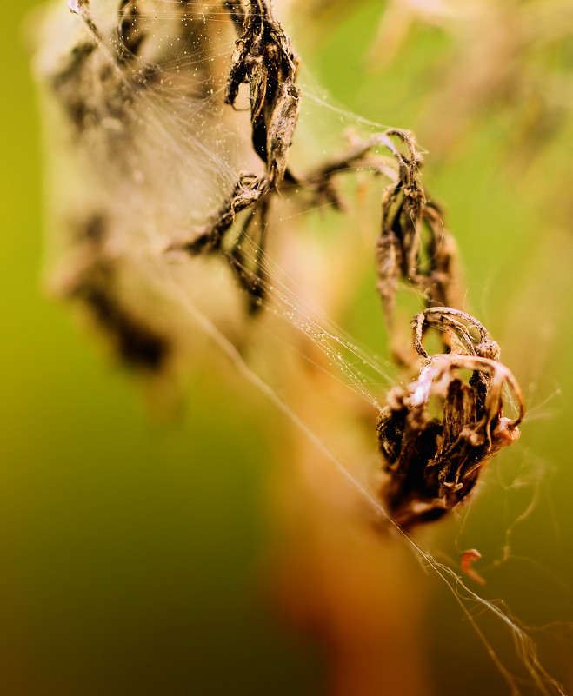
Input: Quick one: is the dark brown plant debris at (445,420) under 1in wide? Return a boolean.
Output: true
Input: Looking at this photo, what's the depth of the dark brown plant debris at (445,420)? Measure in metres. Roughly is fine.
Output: 0.06
